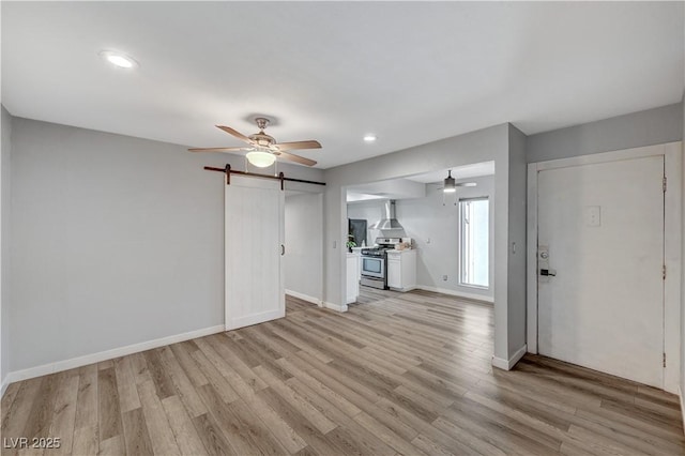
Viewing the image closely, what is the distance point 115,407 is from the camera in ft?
7.38

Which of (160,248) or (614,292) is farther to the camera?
(160,248)

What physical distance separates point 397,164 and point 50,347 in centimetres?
449

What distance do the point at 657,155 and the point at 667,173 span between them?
186 mm

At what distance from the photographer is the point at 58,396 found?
2.39 meters

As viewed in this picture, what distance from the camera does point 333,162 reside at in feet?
14.9

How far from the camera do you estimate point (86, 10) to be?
53.2 inches

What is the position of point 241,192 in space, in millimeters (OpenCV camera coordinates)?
(-1534, -544, 4102)

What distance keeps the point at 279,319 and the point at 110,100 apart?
3481mm

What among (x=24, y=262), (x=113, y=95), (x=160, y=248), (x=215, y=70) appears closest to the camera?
(x=215, y=70)

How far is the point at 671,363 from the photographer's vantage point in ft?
7.91

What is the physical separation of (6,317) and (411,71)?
164 inches

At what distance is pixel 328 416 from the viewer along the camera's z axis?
2.12m

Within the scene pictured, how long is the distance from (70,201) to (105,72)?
181cm

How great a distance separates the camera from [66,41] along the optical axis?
157cm

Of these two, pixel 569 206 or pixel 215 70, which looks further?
pixel 569 206

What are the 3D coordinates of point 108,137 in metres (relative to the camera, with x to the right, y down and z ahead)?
(-2.69, -1.04, 3.11)

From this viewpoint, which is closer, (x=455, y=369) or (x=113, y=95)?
(x=113, y=95)

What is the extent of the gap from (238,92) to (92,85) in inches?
42.1

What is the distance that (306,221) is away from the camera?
5.50 meters

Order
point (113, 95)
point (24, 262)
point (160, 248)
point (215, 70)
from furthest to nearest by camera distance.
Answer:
point (160, 248) > point (24, 262) > point (113, 95) > point (215, 70)

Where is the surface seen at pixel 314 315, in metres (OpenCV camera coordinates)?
(-0.48, 1.49, 4.62)

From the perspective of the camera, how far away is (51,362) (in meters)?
2.79
